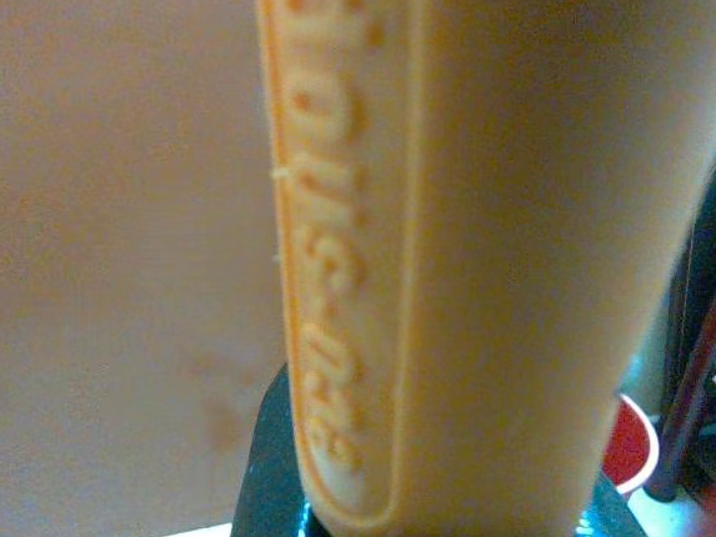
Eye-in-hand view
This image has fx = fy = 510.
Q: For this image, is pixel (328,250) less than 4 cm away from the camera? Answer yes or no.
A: No.
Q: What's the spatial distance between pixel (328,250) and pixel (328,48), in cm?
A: 2.1 cm.
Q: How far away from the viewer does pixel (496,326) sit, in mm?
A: 53 mm.
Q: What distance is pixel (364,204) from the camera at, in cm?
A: 5.3 cm.
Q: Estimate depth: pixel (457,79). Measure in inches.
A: 1.7 in.
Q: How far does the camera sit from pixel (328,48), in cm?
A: 4.8 cm.
